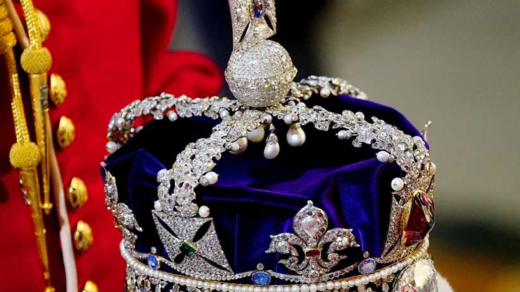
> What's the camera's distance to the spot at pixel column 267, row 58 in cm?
Looks like 109.8 centimetres.
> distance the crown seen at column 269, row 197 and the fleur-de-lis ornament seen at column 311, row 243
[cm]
approx 4.4 centimetres
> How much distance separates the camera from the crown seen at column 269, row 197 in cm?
Close to 104.8 centimetres.
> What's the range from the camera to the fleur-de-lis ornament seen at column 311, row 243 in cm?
Somewhere near 104.8 centimetres.
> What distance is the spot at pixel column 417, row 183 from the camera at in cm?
It's 108.9 centimetres away.
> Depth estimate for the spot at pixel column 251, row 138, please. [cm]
The spot at pixel column 251, row 138 sits about 109.0 centimetres away.
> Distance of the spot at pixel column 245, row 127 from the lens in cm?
108.9 centimetres.
